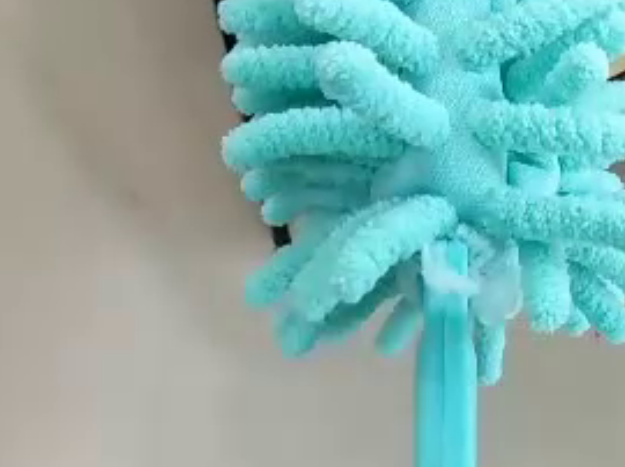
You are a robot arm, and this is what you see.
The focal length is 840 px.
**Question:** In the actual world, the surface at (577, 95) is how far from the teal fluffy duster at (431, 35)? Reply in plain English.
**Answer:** ~24 mm

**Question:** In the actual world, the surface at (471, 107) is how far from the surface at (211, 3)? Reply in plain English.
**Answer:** ~452 mm

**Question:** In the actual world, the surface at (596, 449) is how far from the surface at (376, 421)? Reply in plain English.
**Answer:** ~216 mm

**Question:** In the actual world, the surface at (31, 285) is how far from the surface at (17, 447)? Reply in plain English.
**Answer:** ~85 mm

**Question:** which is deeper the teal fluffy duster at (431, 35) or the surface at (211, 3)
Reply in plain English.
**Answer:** That's the surface at (211, 3).

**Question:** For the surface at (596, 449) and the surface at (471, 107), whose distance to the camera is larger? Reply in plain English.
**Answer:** Farther: the surface at (596, 449)

